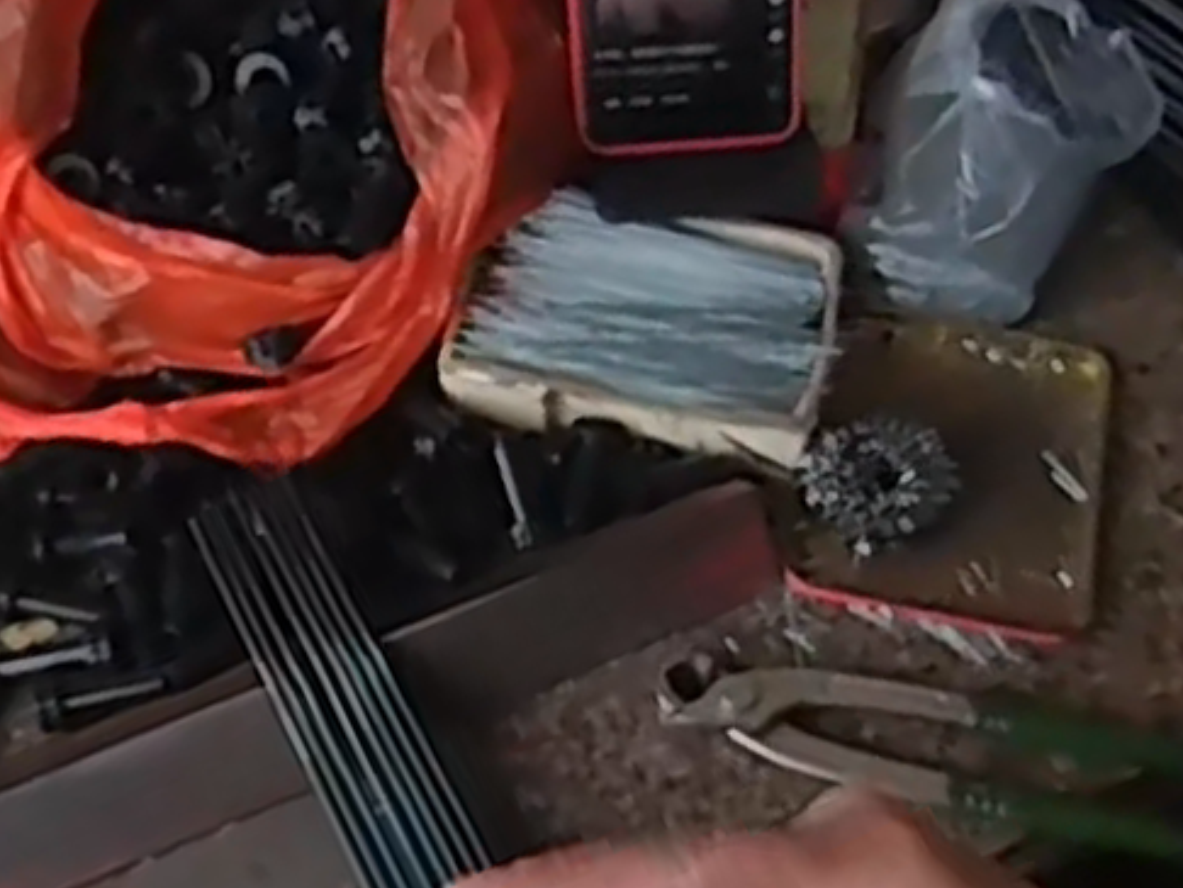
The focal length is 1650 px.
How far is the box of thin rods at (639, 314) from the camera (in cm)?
56.9
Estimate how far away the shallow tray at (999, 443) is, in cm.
56.5
